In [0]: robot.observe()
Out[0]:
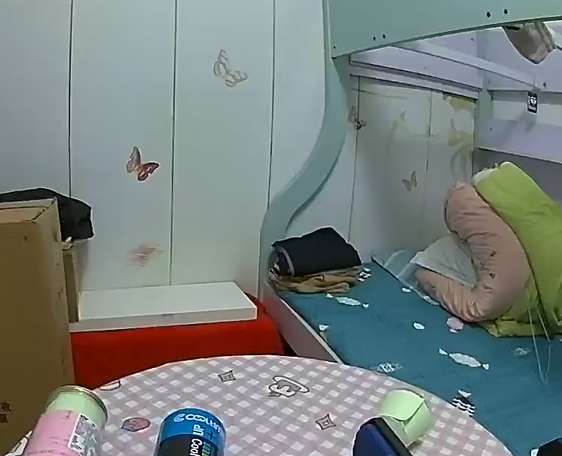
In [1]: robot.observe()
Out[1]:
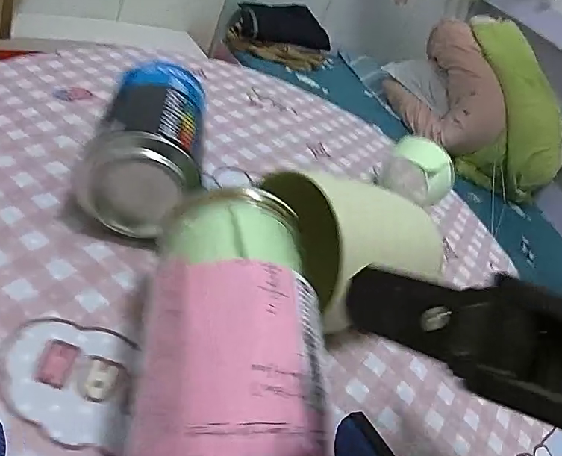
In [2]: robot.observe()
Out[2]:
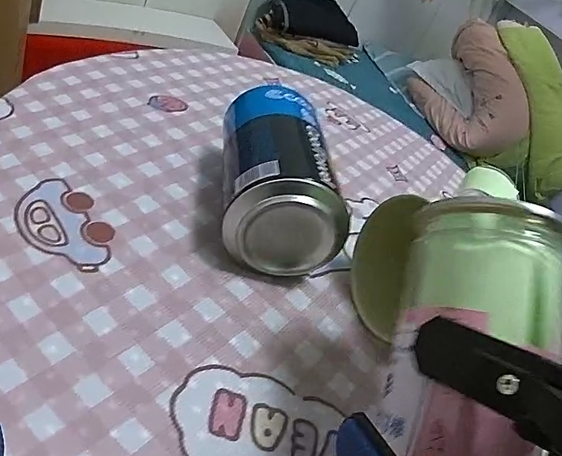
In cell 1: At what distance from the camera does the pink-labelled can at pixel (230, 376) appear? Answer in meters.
0.13
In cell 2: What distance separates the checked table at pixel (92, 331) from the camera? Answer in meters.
0.18
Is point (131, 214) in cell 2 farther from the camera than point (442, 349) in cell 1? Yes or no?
Yes
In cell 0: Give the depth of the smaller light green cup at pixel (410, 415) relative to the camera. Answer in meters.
0.44
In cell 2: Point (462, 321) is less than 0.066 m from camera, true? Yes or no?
No
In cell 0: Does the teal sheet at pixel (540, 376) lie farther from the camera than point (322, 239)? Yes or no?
No
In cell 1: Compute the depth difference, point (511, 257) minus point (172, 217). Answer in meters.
1.02
